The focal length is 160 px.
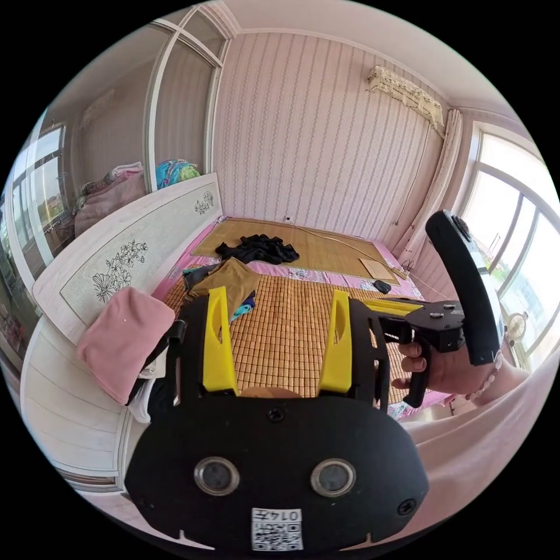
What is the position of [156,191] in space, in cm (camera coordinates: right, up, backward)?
(-80.5, 60.1, -76.7)

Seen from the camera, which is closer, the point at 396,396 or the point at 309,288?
the point at 396,396

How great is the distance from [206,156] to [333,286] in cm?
191.6

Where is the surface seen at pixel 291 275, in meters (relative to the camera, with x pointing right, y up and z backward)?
(0.070, 0.075, -1.233)

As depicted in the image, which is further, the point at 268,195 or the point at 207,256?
the point at 268,195

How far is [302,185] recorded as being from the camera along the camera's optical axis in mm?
1730

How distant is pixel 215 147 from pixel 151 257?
4.891 feet

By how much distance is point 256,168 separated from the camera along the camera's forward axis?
62.81 inches

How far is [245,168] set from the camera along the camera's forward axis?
5.190ft

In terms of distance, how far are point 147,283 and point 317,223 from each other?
1953 millimetres

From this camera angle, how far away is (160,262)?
3.034 ft

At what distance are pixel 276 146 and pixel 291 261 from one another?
131.5cm

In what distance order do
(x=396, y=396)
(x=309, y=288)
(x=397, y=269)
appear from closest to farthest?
(x=396, y=396)
(x=309, y=288)
(x=397, y=269)

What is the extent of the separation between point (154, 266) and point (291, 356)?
38.78 inches

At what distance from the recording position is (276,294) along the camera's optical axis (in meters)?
1.052

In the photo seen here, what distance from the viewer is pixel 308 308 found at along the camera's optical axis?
1012 mm

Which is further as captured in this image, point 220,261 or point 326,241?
point 326,241

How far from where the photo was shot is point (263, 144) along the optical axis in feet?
4.595

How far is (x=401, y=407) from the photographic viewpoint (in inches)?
23.15

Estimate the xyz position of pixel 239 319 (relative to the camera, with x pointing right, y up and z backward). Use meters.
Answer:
(-0.231, -0.186, -0.863)

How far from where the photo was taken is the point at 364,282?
1.341 meters

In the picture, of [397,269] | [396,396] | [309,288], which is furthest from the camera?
[397,269]

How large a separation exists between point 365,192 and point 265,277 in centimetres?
171.4
